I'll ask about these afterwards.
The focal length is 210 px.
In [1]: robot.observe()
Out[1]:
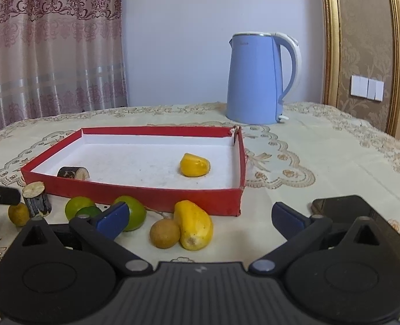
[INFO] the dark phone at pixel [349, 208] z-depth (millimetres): 198
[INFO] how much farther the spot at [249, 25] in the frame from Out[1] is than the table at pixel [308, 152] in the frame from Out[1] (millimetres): 559
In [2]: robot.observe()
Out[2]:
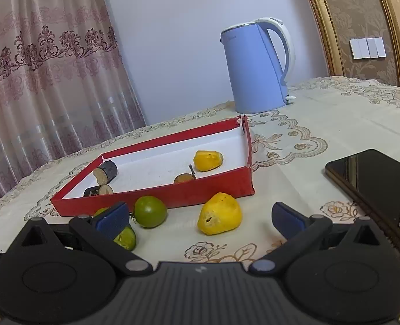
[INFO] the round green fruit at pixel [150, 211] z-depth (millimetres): 212
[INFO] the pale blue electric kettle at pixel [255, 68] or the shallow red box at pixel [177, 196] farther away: pale blue electric kettle
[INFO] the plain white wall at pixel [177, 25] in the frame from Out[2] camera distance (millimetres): 1062
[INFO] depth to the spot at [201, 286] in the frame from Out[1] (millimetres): 50
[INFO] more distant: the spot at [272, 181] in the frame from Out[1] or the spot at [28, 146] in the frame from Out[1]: spot at [28, 146] in the frame from Out[1]
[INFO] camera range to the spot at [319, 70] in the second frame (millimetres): 868
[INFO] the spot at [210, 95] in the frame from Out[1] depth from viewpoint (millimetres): 1187
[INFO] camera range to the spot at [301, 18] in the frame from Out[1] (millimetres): 777
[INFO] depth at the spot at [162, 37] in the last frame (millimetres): 1137
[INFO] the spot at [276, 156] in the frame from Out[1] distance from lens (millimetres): 342
